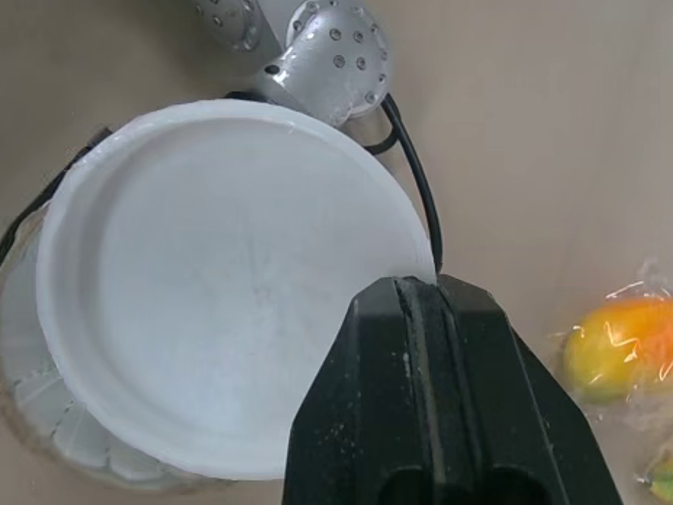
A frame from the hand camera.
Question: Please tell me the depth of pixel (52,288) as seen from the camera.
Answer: 9.4 centimeters

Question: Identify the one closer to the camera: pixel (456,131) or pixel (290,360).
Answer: Pixel (290,360)

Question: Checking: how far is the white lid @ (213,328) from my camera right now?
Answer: 10.7 centimeters

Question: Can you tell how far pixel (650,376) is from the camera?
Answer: 32.3 centimeters

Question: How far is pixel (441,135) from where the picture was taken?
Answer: 32.8 centimeters

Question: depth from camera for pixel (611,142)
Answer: 39.6 centimeters

